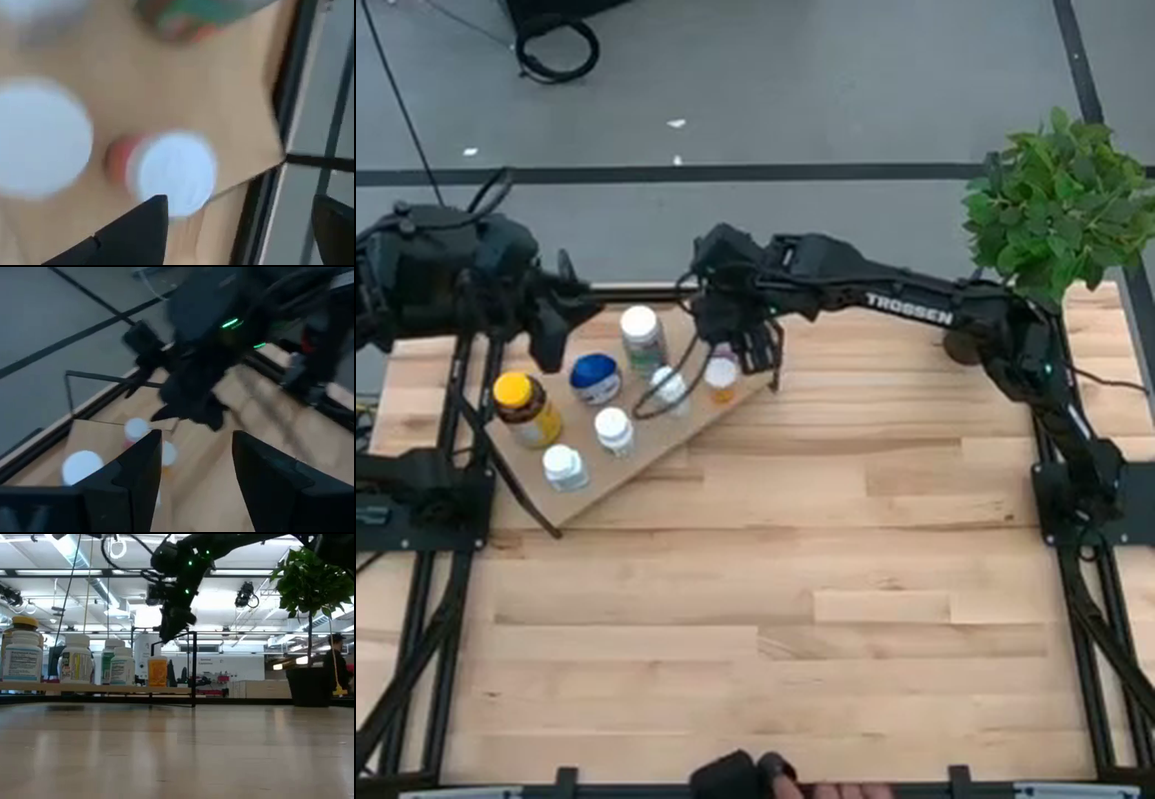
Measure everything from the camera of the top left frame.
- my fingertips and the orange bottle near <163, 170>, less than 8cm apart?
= Yes.
